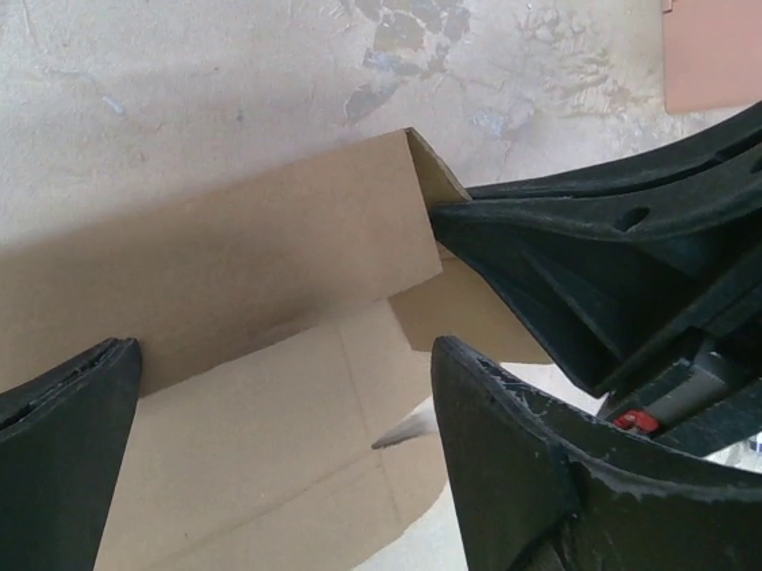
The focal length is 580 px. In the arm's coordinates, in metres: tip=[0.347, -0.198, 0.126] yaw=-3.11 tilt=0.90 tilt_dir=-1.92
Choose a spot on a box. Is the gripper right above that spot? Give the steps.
Box: at (282, 286)
Where the gripper would land: (260, 339)
Offset right in the image ≈ 0.006 m
Offset up in the image ≈ 0.015 m
Image right, in the arm's axes = (cos(yaw), sin(yaw)) = (cos(-3.11), sin(-3.11)) = (-1.000, -0.032)
Image up, in the arm's axes = (-sin(yaw), cos(yaw)) = (0.032, -1.000)
Move = offset right × image right + offset up × image up = 0.006 × (-1.000, -0.032) + 0.015 × (0.032, -1.000) = (-0.006, -0.015) m
Goal = tip + move = (0.347, -0.198) + (-0.006, -0.015) = (0.341, -0.213) m
Length of the move = √((-0.006)² + (-0.015)²) = 0.016 m
Lined up (within 0.02 m)? 0.016 < 0.02, so yes
